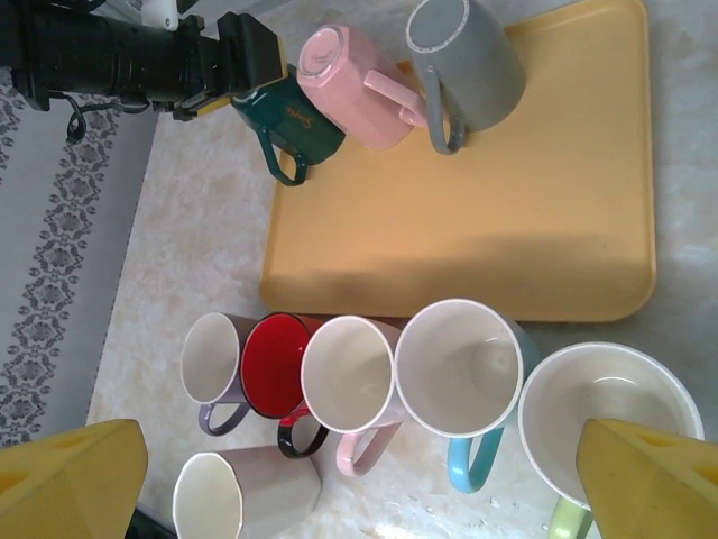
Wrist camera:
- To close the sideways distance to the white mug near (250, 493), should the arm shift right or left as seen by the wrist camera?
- Left
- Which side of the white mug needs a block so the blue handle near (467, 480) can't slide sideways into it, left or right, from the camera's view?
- Right
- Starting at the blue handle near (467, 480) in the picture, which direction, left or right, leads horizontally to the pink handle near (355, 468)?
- Left
